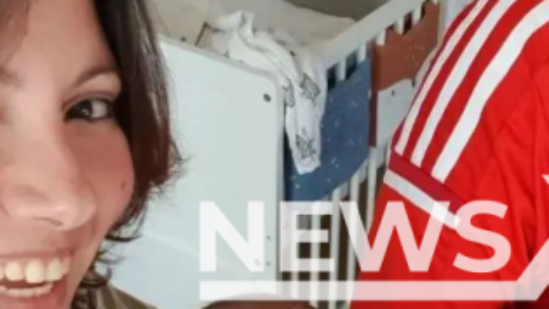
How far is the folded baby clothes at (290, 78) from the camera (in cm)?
181.8
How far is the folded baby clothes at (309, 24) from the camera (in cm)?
214.1
